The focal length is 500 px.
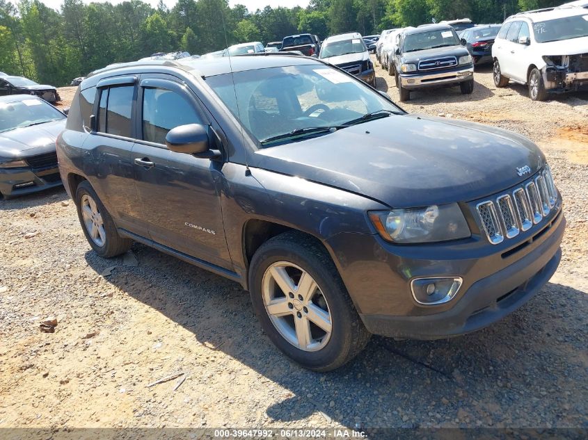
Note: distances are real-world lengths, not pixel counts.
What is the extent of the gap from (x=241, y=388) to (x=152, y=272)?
2.24 meters

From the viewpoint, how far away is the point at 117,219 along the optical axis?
4711mm

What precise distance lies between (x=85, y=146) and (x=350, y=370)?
332 centimetres

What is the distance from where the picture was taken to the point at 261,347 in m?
3.54

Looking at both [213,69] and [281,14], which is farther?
[281,14]

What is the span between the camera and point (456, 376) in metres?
2.97

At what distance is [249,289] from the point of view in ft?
11.1

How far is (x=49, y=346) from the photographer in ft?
12.9

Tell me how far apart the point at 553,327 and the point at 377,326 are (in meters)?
1.40

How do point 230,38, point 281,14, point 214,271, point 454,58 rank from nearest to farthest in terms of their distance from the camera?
point 214,271 < point 230,38 < point 454,58 < point 281,14

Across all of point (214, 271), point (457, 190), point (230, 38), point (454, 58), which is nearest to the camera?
point (457, 190)

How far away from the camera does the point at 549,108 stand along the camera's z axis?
10195 millimetres

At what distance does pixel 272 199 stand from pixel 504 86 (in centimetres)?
1248

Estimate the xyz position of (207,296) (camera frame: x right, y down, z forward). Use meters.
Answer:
(-0.75, 0.67, 4.36)

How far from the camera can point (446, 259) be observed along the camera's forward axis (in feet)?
8.14

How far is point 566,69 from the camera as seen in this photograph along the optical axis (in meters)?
10.0

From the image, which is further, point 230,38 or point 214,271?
point 230,38

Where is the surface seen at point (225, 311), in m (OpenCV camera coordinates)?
(-0.56, 0.75, 4.09)

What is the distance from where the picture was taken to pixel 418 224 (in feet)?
8.34

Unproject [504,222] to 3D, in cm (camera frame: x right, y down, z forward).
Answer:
(113, 1, 267)

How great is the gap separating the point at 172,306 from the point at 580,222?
3931 mm

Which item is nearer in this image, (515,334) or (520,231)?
(520,231)

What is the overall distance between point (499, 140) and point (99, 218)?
3.91 meters
